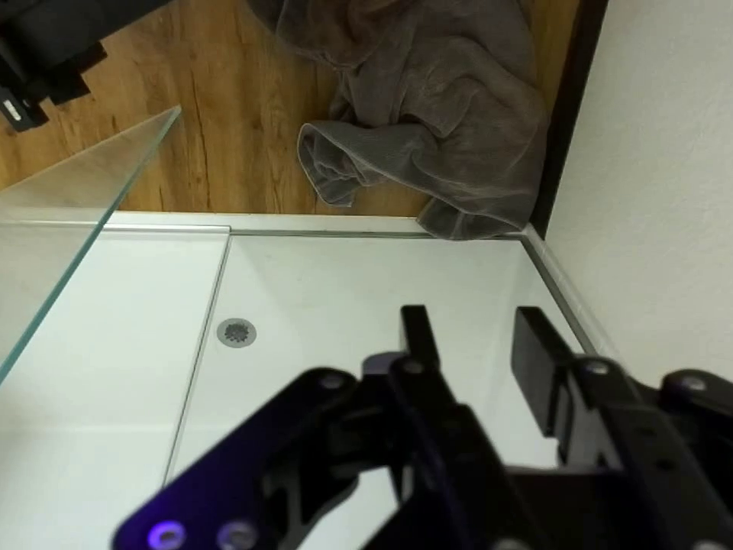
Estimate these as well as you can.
Is the brownish-grey towel located at (x=468, y=114) more distant from the camera than 1 metre? -> yes
How much distance separates the camera from the wooden floor located at (x=230, y=122)? Answer in a sentence. -> It's about 1.27 metres away.
Distance, point (x=153, y=125) to the wooden floor located at (x=230, y=122)? Tell me briefly. -> Just about 0.17 metres.
Report the depth value at point (x=84, y=348). Tell me briefly. -> 1.22 metres or so.
camera to point (x=619, y=283) distance pls
Answer in a sentence. -> The camera is 1.06 metres from point (x=619, y=283).
Is it point (x=697, y=425) or point (x=454, y=163) that's farther from the camera? Answer in a sentence. -> Point (x=454, y=163) is further.
Find the distance between point (x=488, y=273) and the camera. Tell me briefly. -> Roughly 1.43 metres.
How far into the scene is point (x=453, y=114), counting from the camera? Tell me briefly. -> 1.27 metres or so.
